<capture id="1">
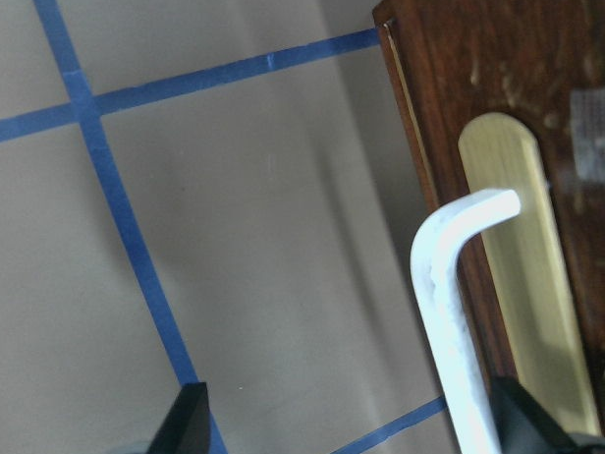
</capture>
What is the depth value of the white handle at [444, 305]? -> About 5.5 inches.
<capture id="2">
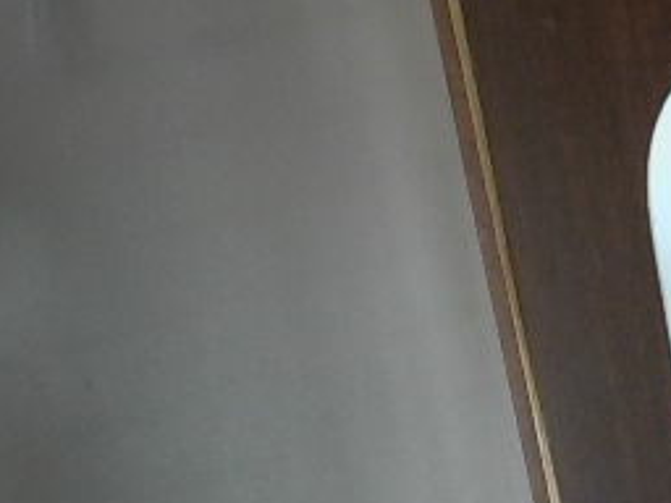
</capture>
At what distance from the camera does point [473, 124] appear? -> About 11.1 inches.
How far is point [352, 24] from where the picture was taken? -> About 11.0 inches.
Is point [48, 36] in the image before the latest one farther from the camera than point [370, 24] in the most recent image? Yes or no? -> No.
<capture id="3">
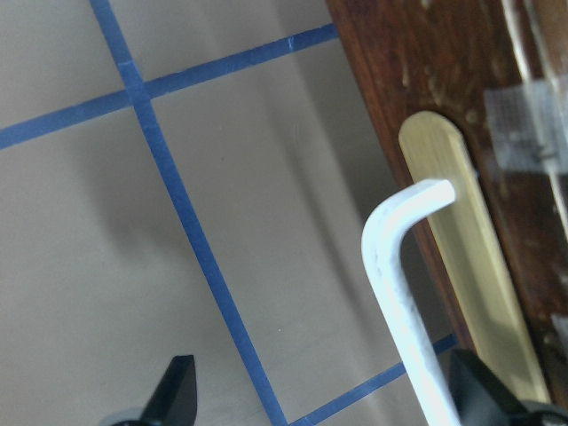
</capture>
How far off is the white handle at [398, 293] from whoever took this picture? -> About 5.7 inches.
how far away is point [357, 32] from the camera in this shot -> About 5.9 inches.
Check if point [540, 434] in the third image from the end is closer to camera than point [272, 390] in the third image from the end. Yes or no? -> Yes.
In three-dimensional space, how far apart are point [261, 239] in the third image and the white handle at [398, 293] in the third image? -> About 5.3 inches.
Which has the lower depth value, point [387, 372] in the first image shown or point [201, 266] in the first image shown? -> Point [201, 266] in the first image shown.
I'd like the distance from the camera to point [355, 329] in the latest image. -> About 11.4 inches.
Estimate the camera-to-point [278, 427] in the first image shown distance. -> About 10.7 inches.
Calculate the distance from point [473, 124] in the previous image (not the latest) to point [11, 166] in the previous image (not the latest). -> About 4.1 inches.
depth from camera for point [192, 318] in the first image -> About 10.0 inches.
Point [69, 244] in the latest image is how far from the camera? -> About 9.3 inches.
